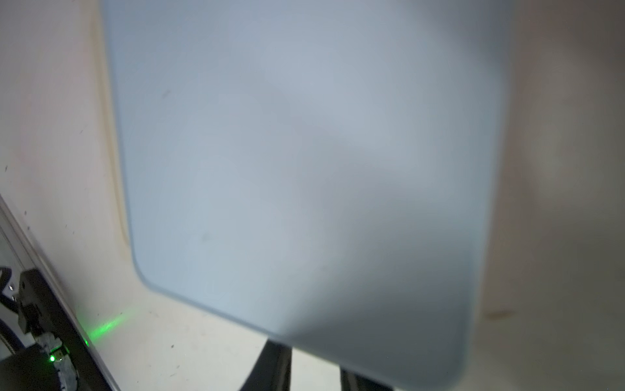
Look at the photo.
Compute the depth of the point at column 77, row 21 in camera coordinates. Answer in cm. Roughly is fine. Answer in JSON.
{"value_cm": 14}
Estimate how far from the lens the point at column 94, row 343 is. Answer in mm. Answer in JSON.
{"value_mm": 211}
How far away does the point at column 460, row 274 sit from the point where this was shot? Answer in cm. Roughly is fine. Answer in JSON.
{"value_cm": 8}
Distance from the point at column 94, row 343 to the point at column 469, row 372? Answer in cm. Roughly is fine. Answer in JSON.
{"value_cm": 31}
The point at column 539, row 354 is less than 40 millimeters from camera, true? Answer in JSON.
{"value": false}
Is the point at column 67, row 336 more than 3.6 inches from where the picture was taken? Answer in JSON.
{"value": true}
